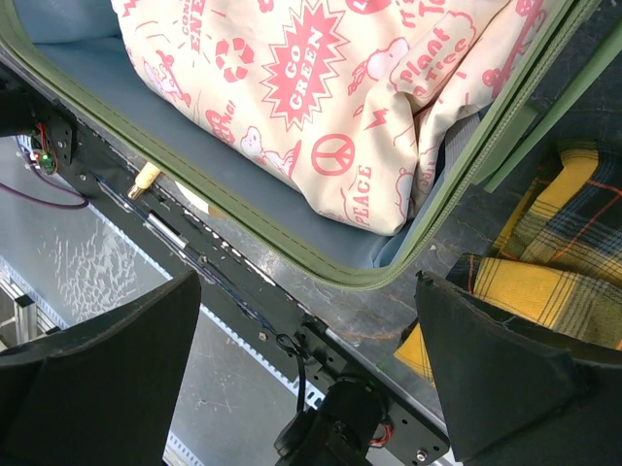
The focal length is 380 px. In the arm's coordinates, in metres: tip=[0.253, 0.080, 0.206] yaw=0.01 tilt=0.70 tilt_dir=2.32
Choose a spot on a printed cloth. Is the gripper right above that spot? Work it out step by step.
Printed cloth: at (312, 86)
Spot straight below the gripper: (392, 203)
Offset right in the image ≈ -0.061 m
Offset up in the image ≈ 0.068 m
Image right, in the arm's axes = (cos(yaw), sin(yaw)) = (cos(0.01), sin(0.01)) = (1.000, 0.010)
Image up, in the arm's axes = (-sin(yaw), cos(yaw)) = (-0.010, 1.000)
Move = offset right × image right + offset up × image up = -0.061 × (1.000, 0.010) + 0.068 × (-0.010, 1.000) = (-0.062, 0.067) m
Target = tip + move = (0.253, 0.080) + (-0.062, 0.067) = (0.191, 0.147) m
Distance to move = √((-0.062)² + 0.067²) = 0.091 m
Lined up (within 0.02 m)? 0.091 ≥ 0.02, so no
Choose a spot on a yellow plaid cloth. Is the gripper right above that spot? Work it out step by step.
Yellow plaid cloth: at (554, 274)
Spot straight below the gripper: (392, 203)
Offset right in the image ≈ 0.100 m
Offset up in the image ≈ -0.047 m
Image right, in the arm's axes = (cos(yaw), sin(yaw)) = (cos(0.01), sin(0.01)) = (1.000, 0.010)
Image up, in the arm's axes = (-sin(yaw), cos(yaw)) = (-0.010, 1.000)
Move = offset right × image right + offset up × image up = 0.100 × (1.000, 0.010) + (-0.047) × (-0.010, 1.000) = (0.100, -0.046) m
Target = tip + move = (0.253, 0.080) + (0.100, -0.046) = (0.353, 0.034) m
Distance to move = √(0.100² + (-0.046)²) = 0.110 m
Lined up (within 0.02 m)? 0.110 ≥ 0.02, so no
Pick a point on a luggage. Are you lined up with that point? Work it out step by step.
Luggage: at (65, 41)
Spot straight below the gripper: (392, 203)
Offset right in the image ≈ -0.336 m
Offset up in the image ≈ 0.106 m
Image right, in the arm's axes = (cos(yaw), sin(yaw)) = (cos(0.01), sin(0.01)) = (1.000, 0.010)
Image up, in the arm's axes = (-sin(yaw), cos(yaw)) = (-0.010, 1.000)
Move = offset right × image right + offset up × image up = -0.336 × (1.000, 0.010) + 0.106 × (-0.010, 1.000) = (-0.337, 0.103) m
Target = tip + move = (0.253, 0.080) + (-0.337, 0.103) = (-0.084, 0.183) m
Distance to move = √((-0.337)² + 0.103²) = 0.352 m
Lined up (within 0.02 m)? 0.352 ≥ 0.02, so no
